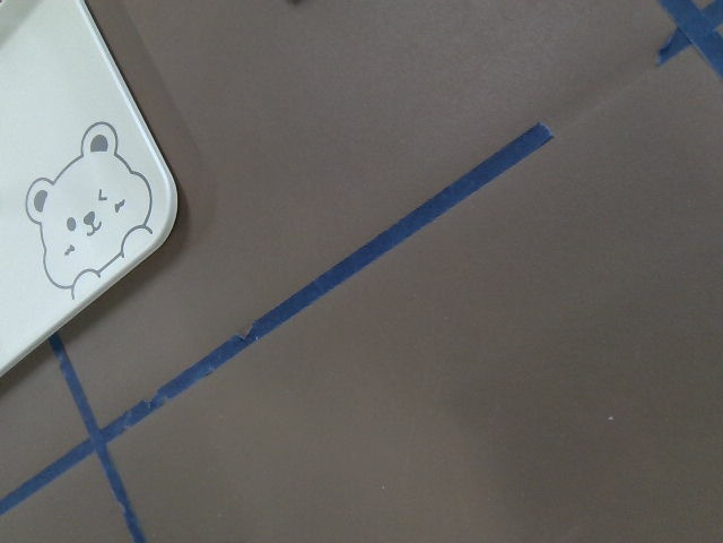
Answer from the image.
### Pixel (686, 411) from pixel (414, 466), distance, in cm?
12.4

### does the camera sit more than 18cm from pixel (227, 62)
yes

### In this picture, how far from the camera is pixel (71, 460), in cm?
34.3

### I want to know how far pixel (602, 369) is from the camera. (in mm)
232

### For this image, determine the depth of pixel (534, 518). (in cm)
24.0

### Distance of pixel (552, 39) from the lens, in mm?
244

